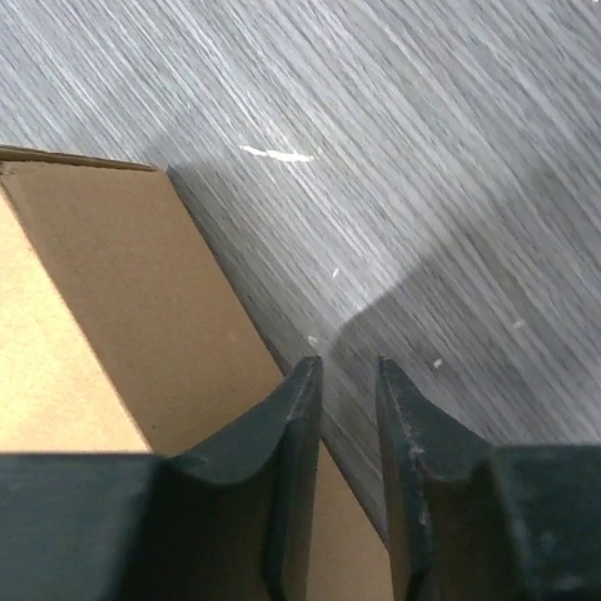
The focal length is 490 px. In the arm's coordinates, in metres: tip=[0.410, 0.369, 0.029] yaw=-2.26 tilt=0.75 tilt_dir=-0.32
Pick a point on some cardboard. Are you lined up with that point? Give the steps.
Cardboard: at (109, 338)
Going straight down, the gripper lands at: (357, 353)
Gap right in the image: about -0.043 m
Gap up in the image: about 0.015 m
Image right, in the arm's axes = (cos(yaw), sin(yaw)) = (cos(-2.26), sin(-2.26)) = (-0.636, -0.772)
Image up, in the arm's axes = (-sin(yaw), cos(yaw)) = (0.772, -0.636)
Move = gap right * image right + gap up * image up = -0.043 * (-0.636, -0.772) + 0.015 * (0.772, -0.636) = (0.039, 0.024) m
Goal = tip + move = (0.410, 0.369) + (0.039, 0.024) = (0.449, 0.393) m
Length of the move = sqrt(0.039^2 + 0.024^2) = 0.046 m
Lined up (within 0.02 m)? 0.046 >= 0.02, so no
